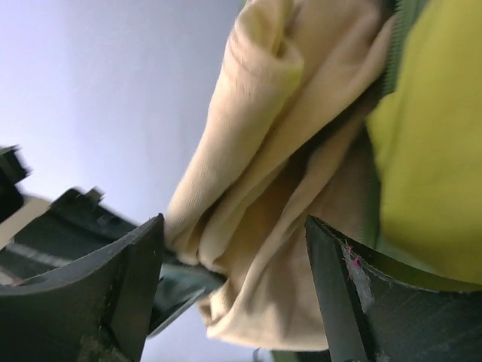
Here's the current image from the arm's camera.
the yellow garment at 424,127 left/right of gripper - right
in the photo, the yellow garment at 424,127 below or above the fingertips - above
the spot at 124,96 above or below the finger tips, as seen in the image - above
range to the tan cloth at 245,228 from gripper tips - 0.3 inches
